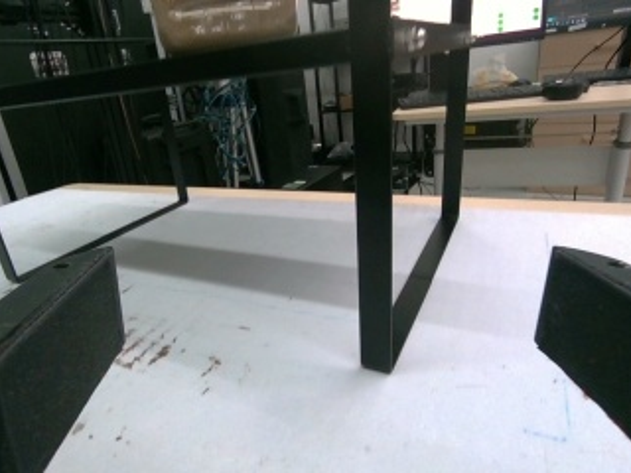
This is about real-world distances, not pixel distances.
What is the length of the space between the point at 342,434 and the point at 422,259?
16.0cm

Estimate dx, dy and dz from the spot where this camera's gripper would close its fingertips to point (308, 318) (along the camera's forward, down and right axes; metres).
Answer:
(0.137, 0.039, -0.006)

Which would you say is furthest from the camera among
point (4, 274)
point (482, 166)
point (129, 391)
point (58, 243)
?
point (482, 166)

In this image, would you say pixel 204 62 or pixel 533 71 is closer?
pixel 204 62

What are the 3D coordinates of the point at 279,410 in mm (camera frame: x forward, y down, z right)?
(185, 76, -16)

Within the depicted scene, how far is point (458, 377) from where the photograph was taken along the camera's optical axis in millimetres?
195

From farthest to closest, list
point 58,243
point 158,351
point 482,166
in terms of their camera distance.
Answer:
1. point 482,166
2. point 58,243
3. point 158,351

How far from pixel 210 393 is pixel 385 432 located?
0.268ft

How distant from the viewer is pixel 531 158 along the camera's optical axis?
1.557 meters

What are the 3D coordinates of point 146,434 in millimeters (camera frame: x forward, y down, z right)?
(177, 84, -72)

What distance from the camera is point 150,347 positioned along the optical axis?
0.234 metres

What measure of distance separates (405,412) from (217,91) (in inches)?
93.87

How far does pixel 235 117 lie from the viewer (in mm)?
2365

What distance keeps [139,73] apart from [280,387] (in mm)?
167

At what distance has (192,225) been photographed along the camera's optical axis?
0.419 m

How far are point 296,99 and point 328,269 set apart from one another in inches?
93.38

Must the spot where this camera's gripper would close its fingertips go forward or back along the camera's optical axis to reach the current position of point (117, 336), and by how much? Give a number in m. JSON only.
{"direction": "back", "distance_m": 0.021}

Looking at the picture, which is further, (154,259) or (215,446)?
(154,259)

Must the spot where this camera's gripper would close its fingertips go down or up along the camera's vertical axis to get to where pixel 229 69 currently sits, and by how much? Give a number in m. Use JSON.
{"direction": "up", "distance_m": 0.080}

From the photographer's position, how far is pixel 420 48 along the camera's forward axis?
0.602 ft

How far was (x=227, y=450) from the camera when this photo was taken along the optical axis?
167 mm

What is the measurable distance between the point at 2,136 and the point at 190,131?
78.8cm

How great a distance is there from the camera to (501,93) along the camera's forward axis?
4.263 ft

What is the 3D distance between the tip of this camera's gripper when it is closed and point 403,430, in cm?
9.5

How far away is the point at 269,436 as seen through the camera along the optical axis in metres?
0.172

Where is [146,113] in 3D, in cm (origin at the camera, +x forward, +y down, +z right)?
(219.7, -64.9, -88.8)

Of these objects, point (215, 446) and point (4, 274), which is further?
point (4, 274)
